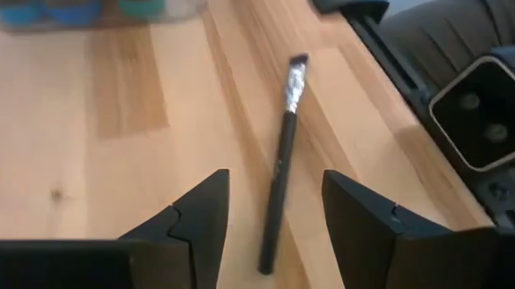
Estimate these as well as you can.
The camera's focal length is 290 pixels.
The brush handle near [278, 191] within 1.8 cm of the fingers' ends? Nope.
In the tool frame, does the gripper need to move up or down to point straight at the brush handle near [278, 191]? Down.
